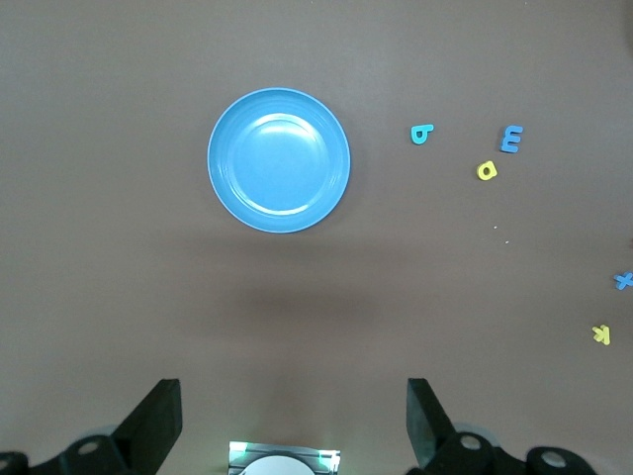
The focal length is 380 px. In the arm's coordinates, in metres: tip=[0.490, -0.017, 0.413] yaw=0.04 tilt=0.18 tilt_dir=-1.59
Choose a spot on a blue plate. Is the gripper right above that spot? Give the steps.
Blue plate: at (278, 143)
Spot straight below the gripper: (314, 211)
Offset right in the picture ≈ -0.049 m
Offset up in the picture ≈ 0.095 m
Picture right, in the arm's axes = (cos(yaw), sin(yaw)) = (cos(0.04), sin(0.04)) = (0.999, 0.040)
Picture up, in the arm's axes = (-sin(yaw), cos(yaw)) = (-0.040, 0.999)
Move = offset right · picture right + offset up · picture up = -0.049 · (0.999, 0.040) + 0.095 · (-0.040, 0.999) = (-0.053, 0.093) m
Target = tip + move = (0.490, -0.017) + (-0.053, 0.093) = (0.437, 0.076) m
Length of the move = √((-0.053)² + 0.093²) = 0.107 m
Lined up (within 0.02 m)? 0.107 ≥ 0.02, so no
